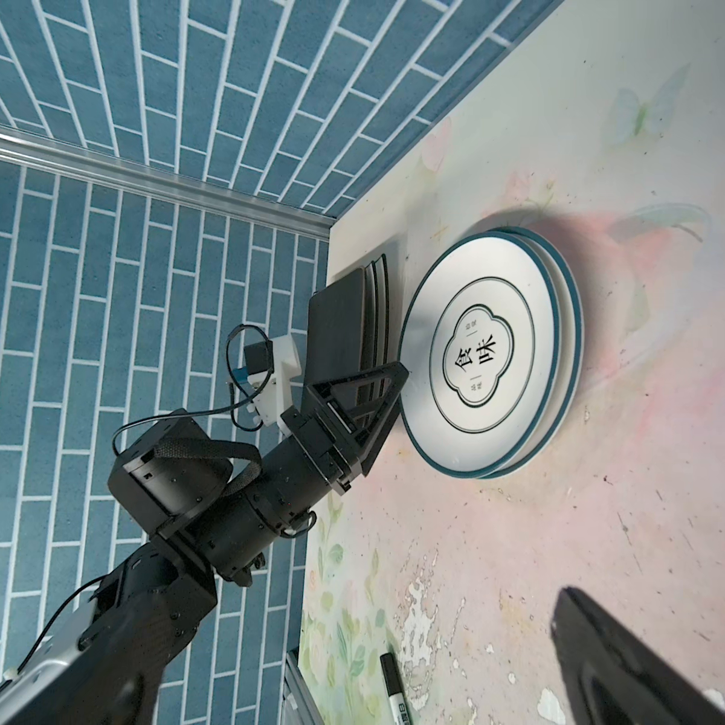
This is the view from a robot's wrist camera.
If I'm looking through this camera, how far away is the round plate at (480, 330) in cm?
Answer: 33.5 cm
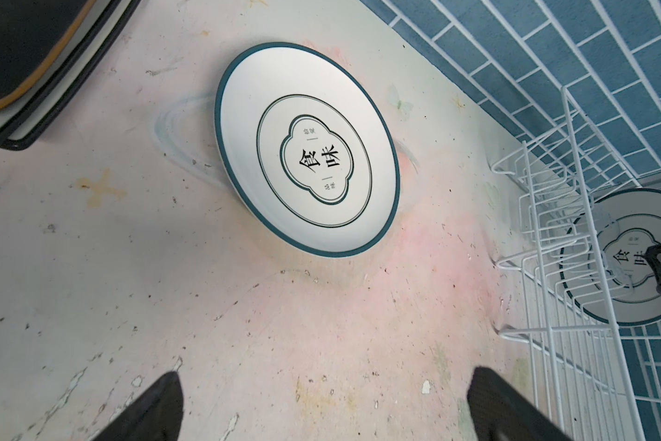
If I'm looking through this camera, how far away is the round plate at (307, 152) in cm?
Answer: 27.8 cm
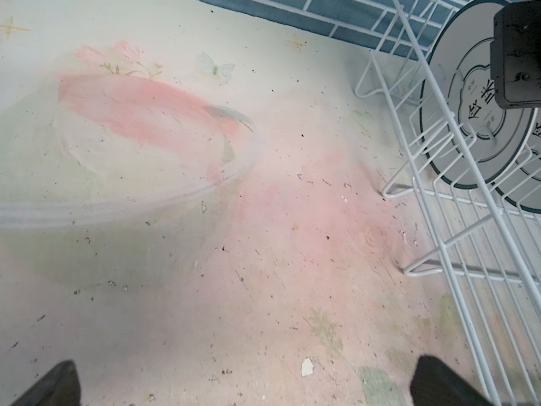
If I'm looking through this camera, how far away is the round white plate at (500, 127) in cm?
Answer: 33.2 cm
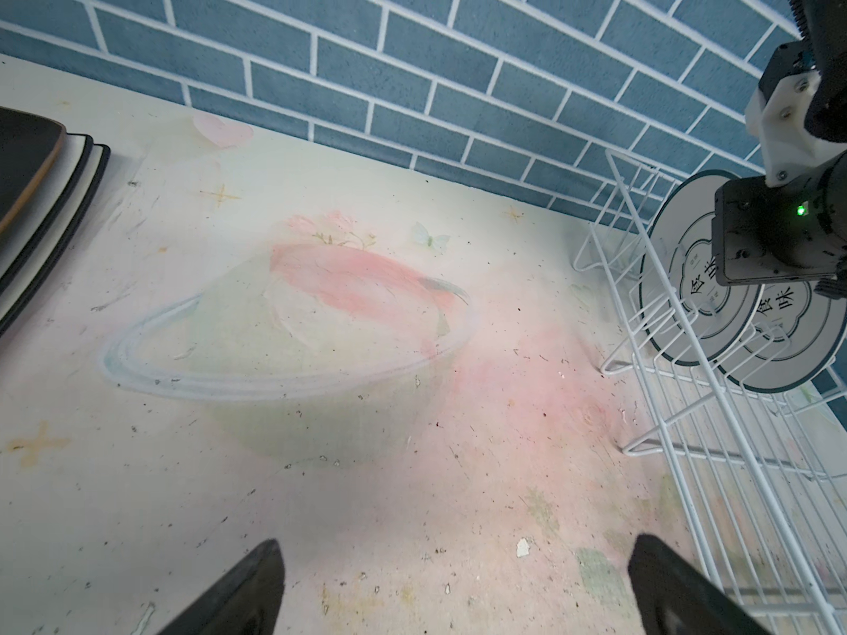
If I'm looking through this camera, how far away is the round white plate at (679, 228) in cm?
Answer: 39.3 cm
